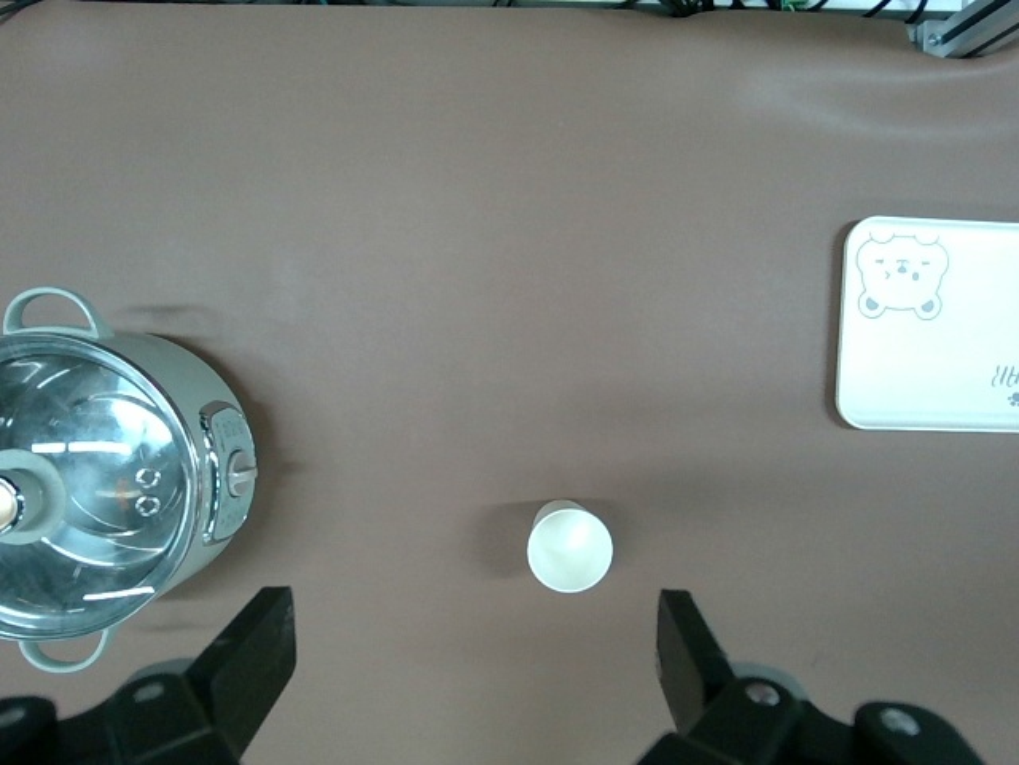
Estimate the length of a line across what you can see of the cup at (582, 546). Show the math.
True span: about 7.7 cm
Edge pixels: (527, 546), (612, 546)
Apparent span = 612 - 527 = 85 px
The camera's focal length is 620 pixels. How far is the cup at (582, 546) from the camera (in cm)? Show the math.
Distance from the camera = focal length * true span / apparent span = 620 * 7.7 / 85 = 56.2 cm
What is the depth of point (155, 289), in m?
0.602
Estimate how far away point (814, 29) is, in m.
0.630
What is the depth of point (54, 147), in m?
0.589
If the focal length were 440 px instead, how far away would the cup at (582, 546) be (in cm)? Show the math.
Distance from the camera = focal length * true span / apparent span = 440 * 7.7 / 85 = 39.9 cm
